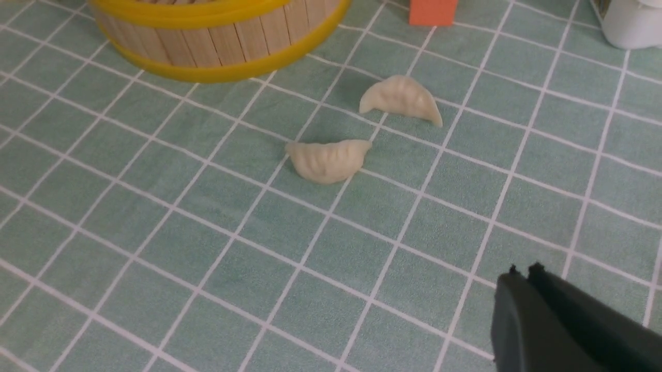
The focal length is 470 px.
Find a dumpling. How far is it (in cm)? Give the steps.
Pixel: (396, 96)
Opposite edges: (365, 91), (435, 103)
Size in pixels = sqrt((435 - 365)^2 + (103 - 91)^2) = 71 px
Real size: about 4.9 cm
Depth = focal length * real size / size in pixels = 470 * 4.9 / 71 = 32.4 cm
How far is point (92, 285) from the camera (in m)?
0.29
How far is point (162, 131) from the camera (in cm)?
34.7
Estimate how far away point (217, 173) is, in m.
0.33
